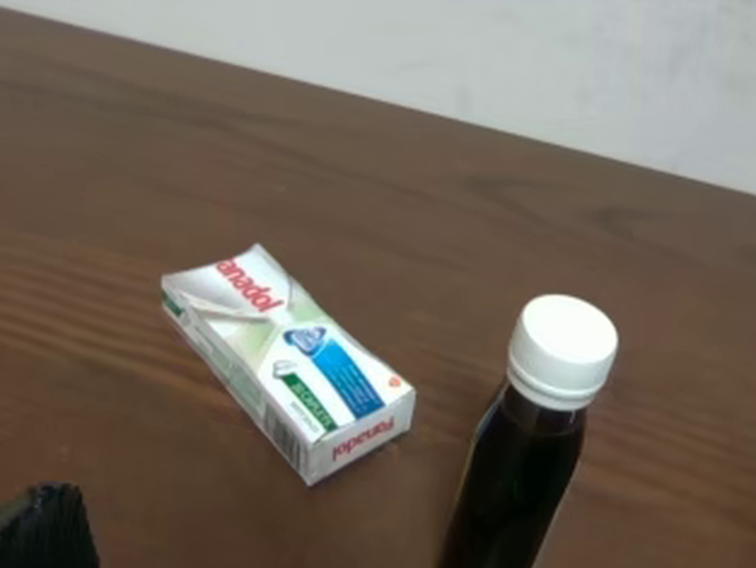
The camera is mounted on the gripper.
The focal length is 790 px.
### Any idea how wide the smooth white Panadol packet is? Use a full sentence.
The smooth white Panadol packet is approximately 1.9 inches in width.

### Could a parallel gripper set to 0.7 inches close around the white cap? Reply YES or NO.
NO

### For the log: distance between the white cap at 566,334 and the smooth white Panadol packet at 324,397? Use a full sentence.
A straight line from the white cap at 566,334 to the smooth white Panadol packet at 324,397 would be 4.4 inches long.

